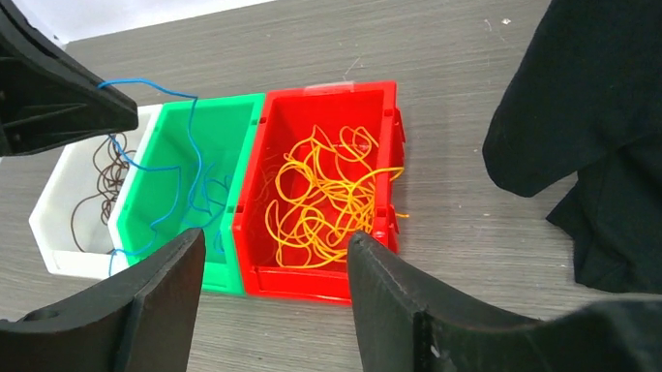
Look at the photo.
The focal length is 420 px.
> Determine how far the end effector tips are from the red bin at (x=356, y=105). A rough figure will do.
248mm
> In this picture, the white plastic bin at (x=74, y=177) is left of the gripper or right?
left
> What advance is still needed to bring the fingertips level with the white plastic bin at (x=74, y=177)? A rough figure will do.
229mm
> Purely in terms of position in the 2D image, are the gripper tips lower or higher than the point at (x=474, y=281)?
higher
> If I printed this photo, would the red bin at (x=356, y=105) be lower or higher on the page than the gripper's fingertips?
higher
